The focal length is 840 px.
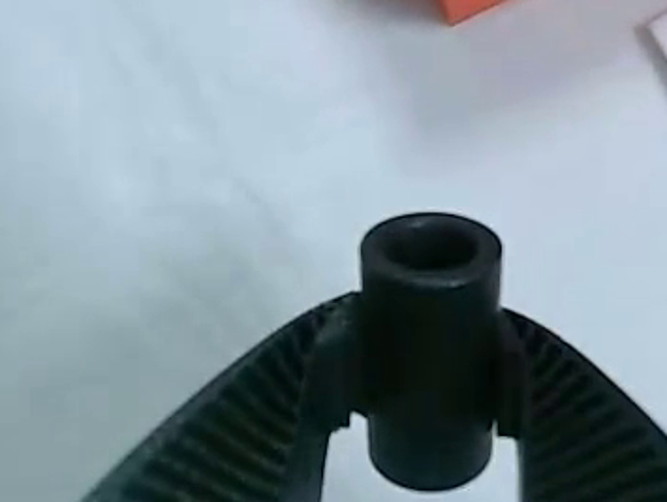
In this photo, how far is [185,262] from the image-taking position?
0.199 meters

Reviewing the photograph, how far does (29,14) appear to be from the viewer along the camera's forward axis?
206 mm

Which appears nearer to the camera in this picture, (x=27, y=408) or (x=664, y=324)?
(x=664, y=324)

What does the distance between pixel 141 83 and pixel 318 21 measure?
0.141 ft

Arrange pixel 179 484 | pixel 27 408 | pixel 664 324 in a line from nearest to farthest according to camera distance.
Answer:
pixel 179 484 → pixel 664 324 → pixel 27 408

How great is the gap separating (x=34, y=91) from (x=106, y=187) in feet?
0.092

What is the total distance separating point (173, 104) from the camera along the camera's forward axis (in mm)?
201

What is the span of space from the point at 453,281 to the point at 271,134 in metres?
0.091

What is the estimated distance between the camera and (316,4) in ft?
0.641

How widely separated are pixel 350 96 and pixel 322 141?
0.012m

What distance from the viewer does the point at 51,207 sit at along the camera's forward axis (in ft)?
0.671

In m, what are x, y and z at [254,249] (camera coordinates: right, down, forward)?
(-0.018, -0.001, 0.197)

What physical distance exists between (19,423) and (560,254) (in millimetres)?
127

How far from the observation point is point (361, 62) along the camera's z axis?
194 mm

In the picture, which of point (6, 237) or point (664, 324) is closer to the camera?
point (664, 324)

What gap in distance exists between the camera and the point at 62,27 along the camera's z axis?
20.5 centimetres

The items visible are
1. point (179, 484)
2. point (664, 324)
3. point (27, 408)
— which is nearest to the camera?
point (179, 484)

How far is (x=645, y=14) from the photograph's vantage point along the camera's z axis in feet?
0.601

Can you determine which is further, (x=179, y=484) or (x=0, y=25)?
(x=0, y=25)

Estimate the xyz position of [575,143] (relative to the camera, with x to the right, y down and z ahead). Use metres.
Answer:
(0.054, -0.024, 0.185)

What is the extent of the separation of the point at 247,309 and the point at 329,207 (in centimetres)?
2.9

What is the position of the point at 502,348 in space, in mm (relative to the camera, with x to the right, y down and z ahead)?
(25, 15, 125)

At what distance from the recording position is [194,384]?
198 mm
